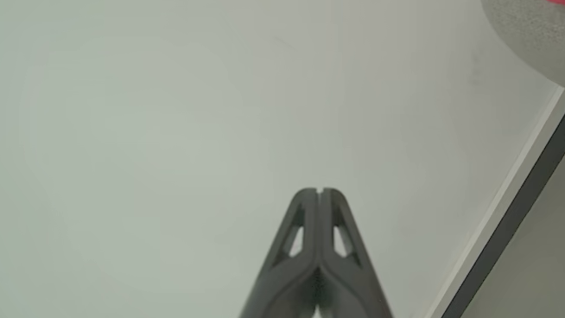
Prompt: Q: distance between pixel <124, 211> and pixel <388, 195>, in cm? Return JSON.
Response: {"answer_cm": 41.2}

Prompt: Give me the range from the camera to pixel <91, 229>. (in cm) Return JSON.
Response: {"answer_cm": 68.5}

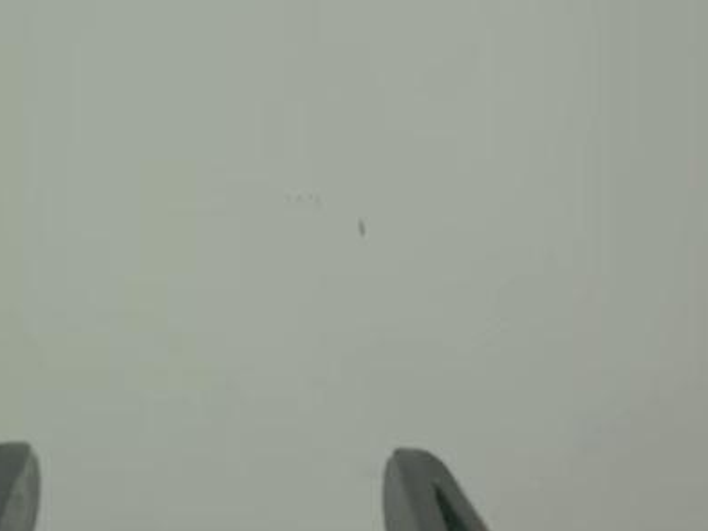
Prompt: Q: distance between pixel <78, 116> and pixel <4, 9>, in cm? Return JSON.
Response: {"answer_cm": 7.3}

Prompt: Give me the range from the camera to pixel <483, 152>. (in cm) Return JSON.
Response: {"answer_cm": 53.5}

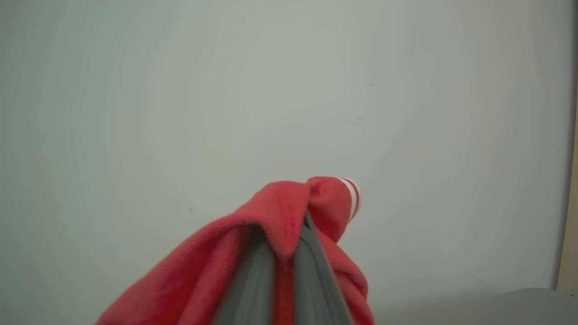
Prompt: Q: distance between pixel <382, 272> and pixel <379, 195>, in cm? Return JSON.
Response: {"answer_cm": 23.1}

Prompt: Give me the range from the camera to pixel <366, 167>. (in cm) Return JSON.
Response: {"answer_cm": 60.3}

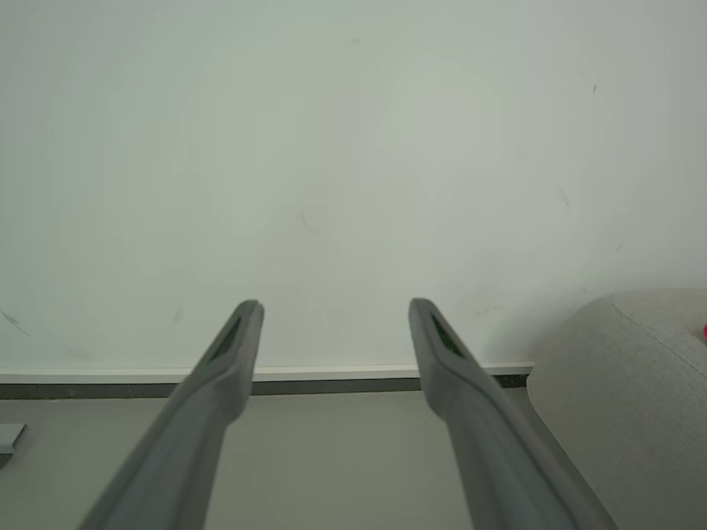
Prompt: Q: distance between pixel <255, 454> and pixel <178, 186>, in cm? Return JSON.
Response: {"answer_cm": 45.3}

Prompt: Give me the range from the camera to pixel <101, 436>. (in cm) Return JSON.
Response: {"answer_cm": 55.5}

